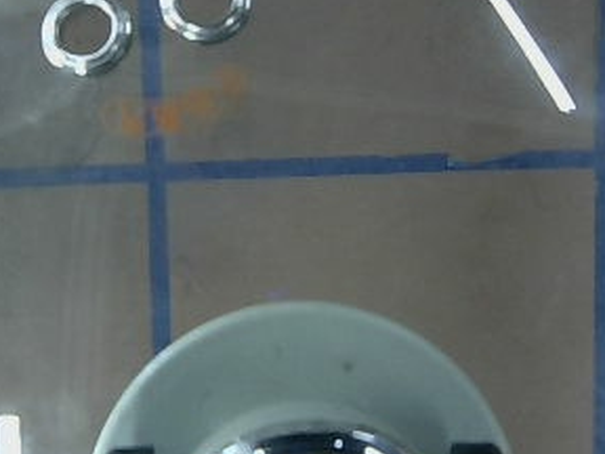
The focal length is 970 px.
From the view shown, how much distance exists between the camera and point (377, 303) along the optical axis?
515 mm

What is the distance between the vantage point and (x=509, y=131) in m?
0.499

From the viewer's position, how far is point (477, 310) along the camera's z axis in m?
0.528

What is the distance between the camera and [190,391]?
6.08 inches

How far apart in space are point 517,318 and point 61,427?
34.0 centimetres

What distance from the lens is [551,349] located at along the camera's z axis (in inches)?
21.15

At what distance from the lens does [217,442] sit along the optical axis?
0.145m

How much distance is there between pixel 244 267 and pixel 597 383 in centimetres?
20.8

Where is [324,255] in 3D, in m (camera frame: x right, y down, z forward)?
(0.011, 0.014, 0.501)

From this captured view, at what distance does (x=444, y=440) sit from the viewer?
0.159m

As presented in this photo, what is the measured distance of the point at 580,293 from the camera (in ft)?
1.751

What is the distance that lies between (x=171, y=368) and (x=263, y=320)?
1.7 cm

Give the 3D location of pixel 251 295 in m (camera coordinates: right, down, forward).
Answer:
(-0.026, 0.033, 0.485)

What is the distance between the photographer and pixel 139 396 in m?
0.157

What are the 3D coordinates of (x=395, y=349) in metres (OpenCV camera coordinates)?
(0.015, 0.020, 0.162)
